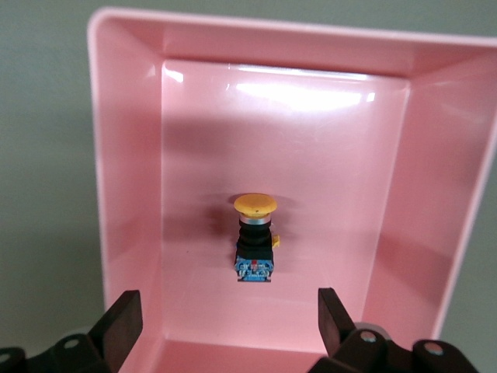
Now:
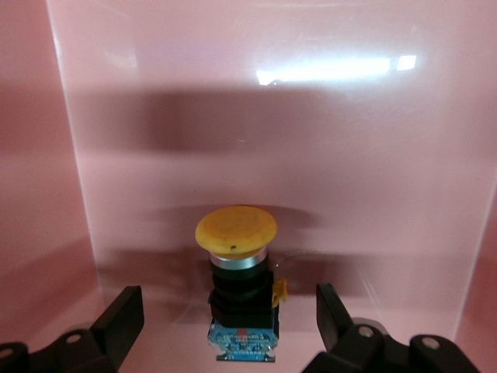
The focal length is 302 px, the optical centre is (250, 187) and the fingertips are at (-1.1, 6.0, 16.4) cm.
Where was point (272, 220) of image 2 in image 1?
[274, 200]
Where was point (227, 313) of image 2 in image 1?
[247, 250]
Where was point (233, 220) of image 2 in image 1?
[254, 199]
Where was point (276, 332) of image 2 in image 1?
[272, 263]
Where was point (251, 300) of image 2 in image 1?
[261, 243]
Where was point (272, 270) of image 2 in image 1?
[270, 231]
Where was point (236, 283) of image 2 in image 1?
[254, 233]
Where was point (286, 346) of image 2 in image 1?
[276, 280]
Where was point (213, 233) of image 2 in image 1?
[245, 204]
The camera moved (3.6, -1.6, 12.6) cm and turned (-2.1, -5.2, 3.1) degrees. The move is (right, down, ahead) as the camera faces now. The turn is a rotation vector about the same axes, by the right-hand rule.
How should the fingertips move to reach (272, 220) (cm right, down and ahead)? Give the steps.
Match in image 1: (274, 200)
Lens distortion: small
With the camera's turn undone = (274, 200) rotated by (2.1, 5.2, -3.1) degrees = (302, 187)
Disparity in y = 187 - 220 = -33 px
Pixels from centre = 187 - 187 = 0 px
Depth = (focal length × move down - pixels from centre × move ahead) / disparity = (302 × (-1.6) - 0 × 12.6) / (-33) = (-483.2 - 0) / (-33) = -483.2 / (-33) = 14.6 cm
Right of the camera = (x - centre x) × depth / focal length = (272 - 250) × 14.6 / 302 = 1.1 cm
Down from the camera = (y - centre y) × depth / focal length = (220 - 187) × 14.6 / 302 = 1.6 cm
From the fingertips = (right, down, depth) - fingertips = (1.1, 1.6, 14.6) - (-1.1, 6.0, 16.4) = (2.2, -4.4, -1.8) cm
Between the fingers? no
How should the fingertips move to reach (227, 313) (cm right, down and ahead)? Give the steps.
Match in image 1: (247, 250)
Lens distortion: small
With the camera's turn undone = (247, 250) rotated by (2.1, 5.2, -3.1) degrees = (277, 238)
Disparity in y = 238 - 313 = -75 px
Pixels from centre = 238 - 187 = 51 px
Depth = (focal length × move down - pixels from centre × move ahead) / disparity = (302 × (-1.6) - 51 × 12.6) / (-75) = (-483.2 - 642.6) / (-75) = -1125.8 / (-75) = 15.0 cm
Right of the camera = (x - centre x) × depth / focal length = (227 - 250) × 15.0 / 302 = -1.1 cm
Down from the camera = (y - centre y) × depth / focal length = (313 - 187) × 15.0 / 302 = 6.3 cm
From the fingertips = (right, down, depth) - fingertips = (-1.1, 6.3, 15.0) - (-1.1, 6.0, 16.4) = (0.0, 0.3, -1.4) cm
Between the fingers? yes
